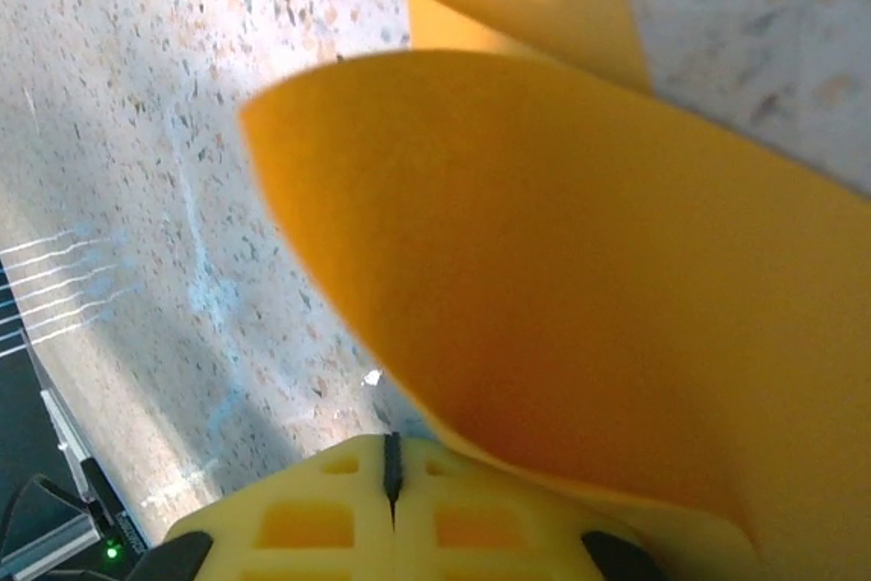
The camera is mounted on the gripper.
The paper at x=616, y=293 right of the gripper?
Yep.

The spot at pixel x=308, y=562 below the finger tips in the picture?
Yep.

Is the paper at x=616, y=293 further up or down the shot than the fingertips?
Up.

